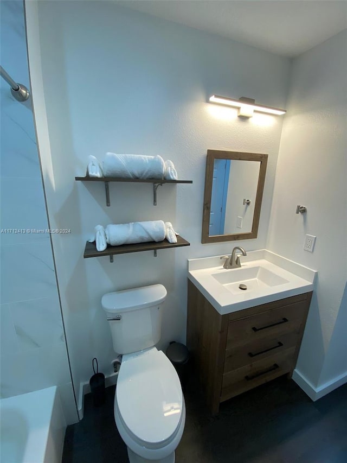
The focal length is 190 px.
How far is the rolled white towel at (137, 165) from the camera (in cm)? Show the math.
Edges: (102, 164), (165, 168)
True span across the view ≈ 34.8 cm
Span in pixels = √((165 - 102)² + (168 - 164)²) = 63 px
Distance from the camera = focal length × true span / span in pixels = 190 × 34.8 / 63 = 105.0 cm
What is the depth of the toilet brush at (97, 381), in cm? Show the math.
Edges: (95, 357), (97, 406)
True span across the view ≈ 35.1 cm
Span in pixels = √((97 - 95)² + (406 - 357)²) = 49 px
Distance from the camera = focal length × true span / span in pixels = 190 × 35.1 / 49 = 136.1 cm
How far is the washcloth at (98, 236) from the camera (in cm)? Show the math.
Edges: (97, 225), (101, 251)
True span across the view ≈ 15.3 cm
Span in pixels = √((101 - 97)² + (251 - 225)²) = 26 px
Distance from the camera = focal length × true span / span in pixels = 190 × 15.3 / 26 = 111.8 cm
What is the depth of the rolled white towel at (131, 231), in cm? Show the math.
Edges: (105, 235), (165, 230)
True span across the view ≈ 36.1 cm
Span in pixels = √((165 - 105)² + (235 - 230)²) = 60 px
Distance from the camera = focal length × true span / span in pixels = 190 × 36.1 / 60 = 114.3 cm
